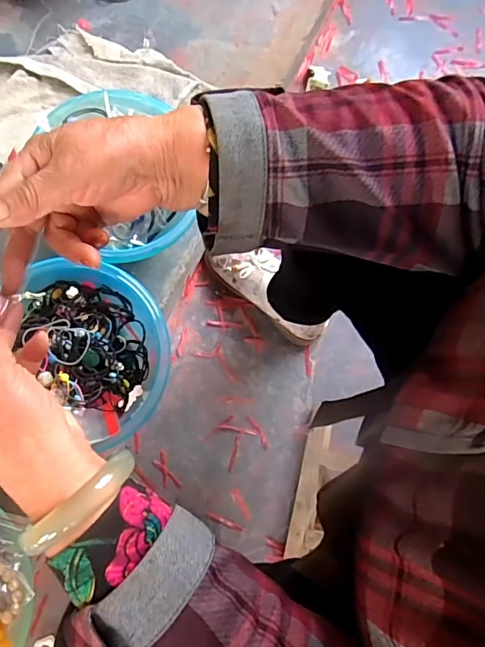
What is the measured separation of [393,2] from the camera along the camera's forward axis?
3.529ft

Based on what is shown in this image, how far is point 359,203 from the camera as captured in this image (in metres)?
0.31

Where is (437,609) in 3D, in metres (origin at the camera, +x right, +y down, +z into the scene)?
(0.075, 0.122, 0.222)

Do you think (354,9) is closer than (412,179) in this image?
No

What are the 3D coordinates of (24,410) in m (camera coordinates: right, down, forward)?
(-0.113, 0.044, 0.211)

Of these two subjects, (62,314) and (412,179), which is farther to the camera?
(62,314)

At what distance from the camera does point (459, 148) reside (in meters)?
0.31

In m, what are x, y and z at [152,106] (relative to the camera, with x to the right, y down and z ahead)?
(-0.128, -0.275, 0.580)

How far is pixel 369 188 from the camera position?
0.979 ft

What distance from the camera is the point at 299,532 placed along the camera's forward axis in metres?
0.74

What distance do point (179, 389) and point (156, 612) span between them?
0.56 metres

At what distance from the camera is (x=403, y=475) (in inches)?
10.39

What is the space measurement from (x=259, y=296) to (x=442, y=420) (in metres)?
0.51

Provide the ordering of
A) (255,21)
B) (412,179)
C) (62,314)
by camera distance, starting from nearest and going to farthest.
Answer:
(412,179), (62,314), (255,21)

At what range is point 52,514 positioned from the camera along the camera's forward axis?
0.21 meters

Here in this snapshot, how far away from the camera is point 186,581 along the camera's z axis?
22.4 cm

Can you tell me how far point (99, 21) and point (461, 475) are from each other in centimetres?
76.6

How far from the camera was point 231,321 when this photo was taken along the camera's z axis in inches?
32.14

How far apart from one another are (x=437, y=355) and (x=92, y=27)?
69.3 cm

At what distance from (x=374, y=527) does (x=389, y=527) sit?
14 mm

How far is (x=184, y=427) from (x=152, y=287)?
0.888ft

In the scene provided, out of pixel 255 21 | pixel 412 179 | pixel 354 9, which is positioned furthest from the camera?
pixel 354 9
